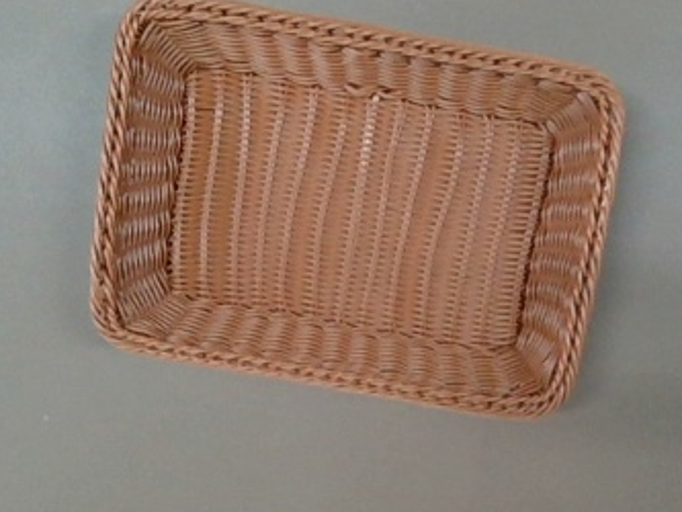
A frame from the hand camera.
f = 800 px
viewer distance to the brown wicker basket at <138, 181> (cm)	58
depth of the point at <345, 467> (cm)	62
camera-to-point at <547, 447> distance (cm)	61
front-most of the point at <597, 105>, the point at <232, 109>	point at <597, 105>
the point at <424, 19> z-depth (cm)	59
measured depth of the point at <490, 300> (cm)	60
